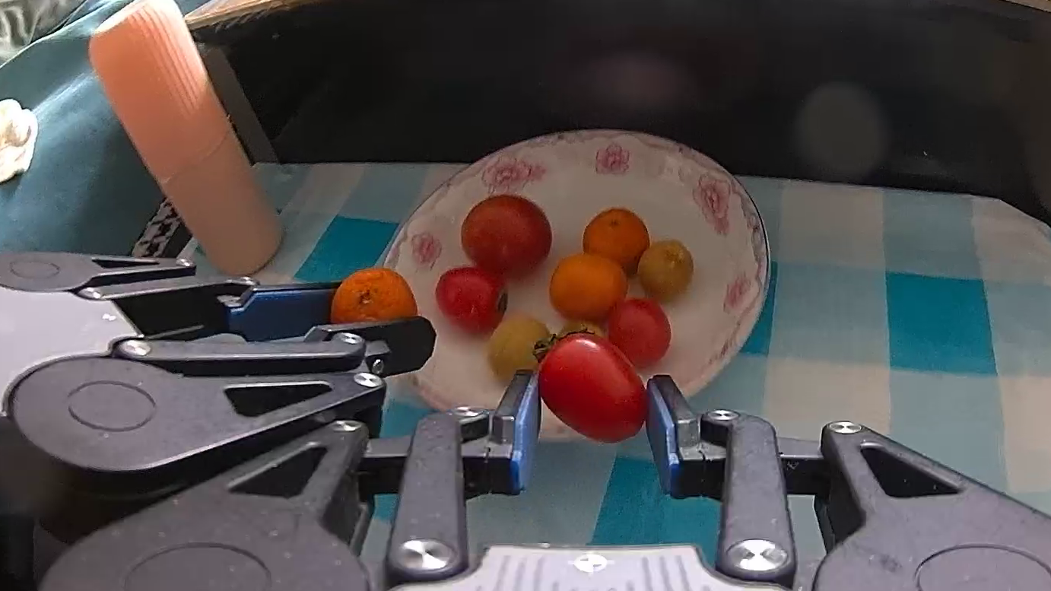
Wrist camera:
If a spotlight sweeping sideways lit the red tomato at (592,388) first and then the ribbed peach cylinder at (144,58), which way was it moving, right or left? Left.
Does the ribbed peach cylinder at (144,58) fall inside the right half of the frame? No.
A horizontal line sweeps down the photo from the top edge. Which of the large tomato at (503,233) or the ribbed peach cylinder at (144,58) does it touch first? The ribbed peach cylinder.
